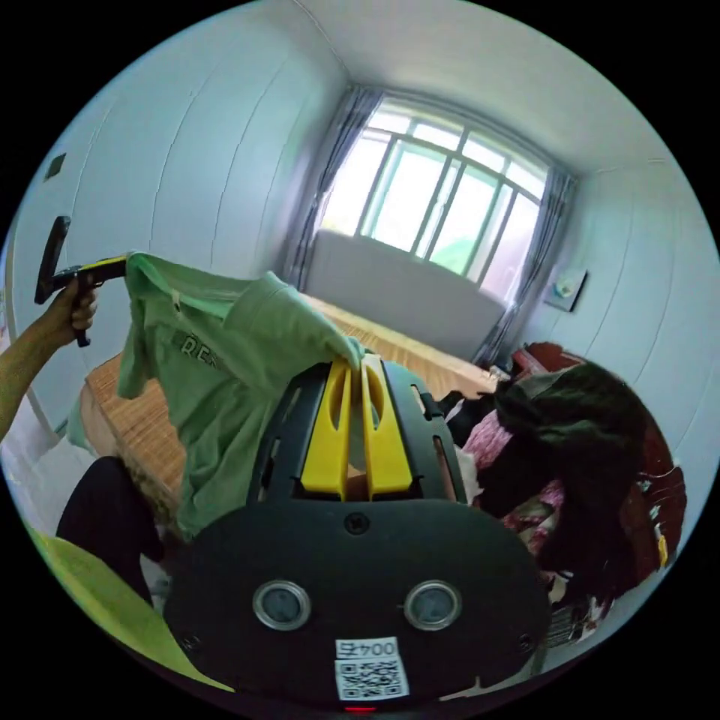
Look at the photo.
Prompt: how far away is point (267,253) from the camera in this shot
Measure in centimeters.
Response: About 194.3 centimeters

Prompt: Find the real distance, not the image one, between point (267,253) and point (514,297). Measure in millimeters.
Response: About 2905 millimeters

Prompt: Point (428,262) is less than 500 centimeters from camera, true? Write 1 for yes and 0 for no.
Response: 1

